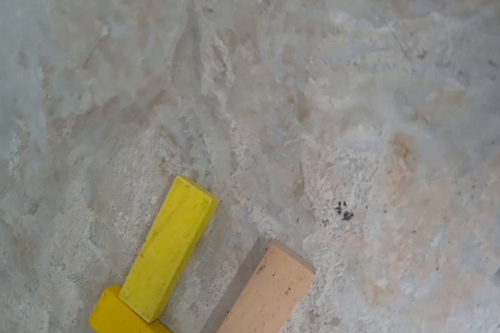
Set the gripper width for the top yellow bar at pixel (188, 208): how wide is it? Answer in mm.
30 mm
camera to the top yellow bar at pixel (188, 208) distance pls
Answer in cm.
20.2 cm
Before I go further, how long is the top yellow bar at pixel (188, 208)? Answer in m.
0.086 m
